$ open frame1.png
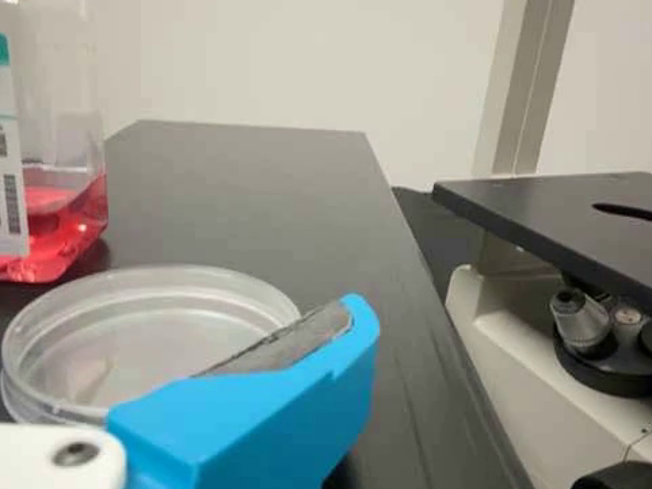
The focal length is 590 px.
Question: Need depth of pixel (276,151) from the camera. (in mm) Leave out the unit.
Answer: 548

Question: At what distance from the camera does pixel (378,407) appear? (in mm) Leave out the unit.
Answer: 194

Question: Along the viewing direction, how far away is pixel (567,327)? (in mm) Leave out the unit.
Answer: 316

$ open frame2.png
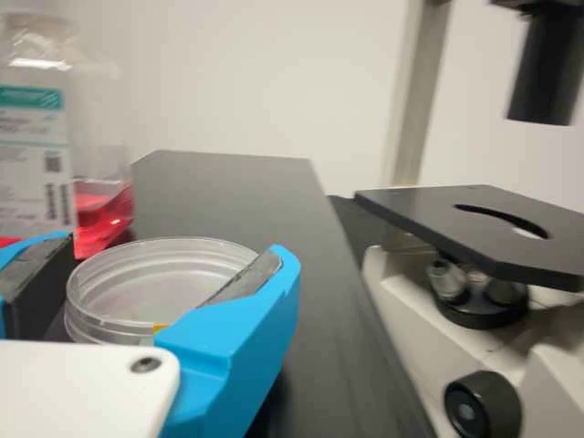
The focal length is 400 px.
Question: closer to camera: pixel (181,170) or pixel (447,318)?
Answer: pixel (447,318)

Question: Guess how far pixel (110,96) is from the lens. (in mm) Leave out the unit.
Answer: 264

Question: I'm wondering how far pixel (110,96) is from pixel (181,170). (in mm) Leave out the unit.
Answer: 265

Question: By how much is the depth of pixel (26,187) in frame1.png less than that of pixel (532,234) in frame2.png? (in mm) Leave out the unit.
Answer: 85

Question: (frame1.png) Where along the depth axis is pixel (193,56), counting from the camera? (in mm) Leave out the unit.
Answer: 1047

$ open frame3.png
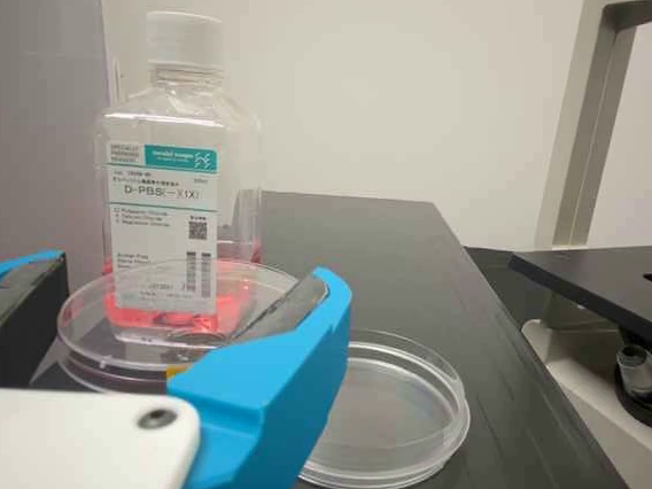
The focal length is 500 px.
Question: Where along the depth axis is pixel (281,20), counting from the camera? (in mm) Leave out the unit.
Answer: 1032

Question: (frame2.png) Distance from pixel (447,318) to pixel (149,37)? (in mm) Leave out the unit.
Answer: 985

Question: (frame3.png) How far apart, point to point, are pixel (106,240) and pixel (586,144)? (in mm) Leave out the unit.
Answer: 375

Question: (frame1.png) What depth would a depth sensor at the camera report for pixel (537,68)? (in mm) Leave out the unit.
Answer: 409

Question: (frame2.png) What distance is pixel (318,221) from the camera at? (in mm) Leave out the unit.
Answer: 364

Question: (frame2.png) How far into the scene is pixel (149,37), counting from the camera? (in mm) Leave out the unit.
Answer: 1004

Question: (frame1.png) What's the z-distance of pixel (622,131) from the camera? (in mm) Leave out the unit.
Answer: 1062

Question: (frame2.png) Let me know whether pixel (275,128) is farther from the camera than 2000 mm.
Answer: nope

